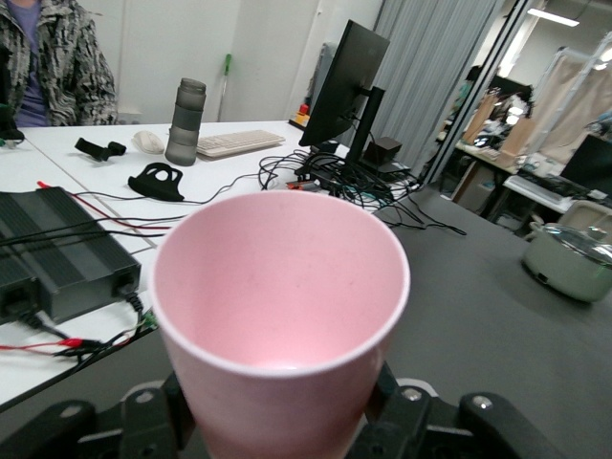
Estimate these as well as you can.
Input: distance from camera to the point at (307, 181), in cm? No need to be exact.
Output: ~113 cm
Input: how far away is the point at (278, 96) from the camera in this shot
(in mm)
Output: ~2408 mm
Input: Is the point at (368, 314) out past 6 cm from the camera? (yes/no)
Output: yes
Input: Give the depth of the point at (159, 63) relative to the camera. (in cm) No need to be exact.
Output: ~221 cm
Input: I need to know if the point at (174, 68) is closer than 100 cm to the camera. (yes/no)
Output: no
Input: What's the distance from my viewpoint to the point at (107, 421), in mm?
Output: ~109 mm
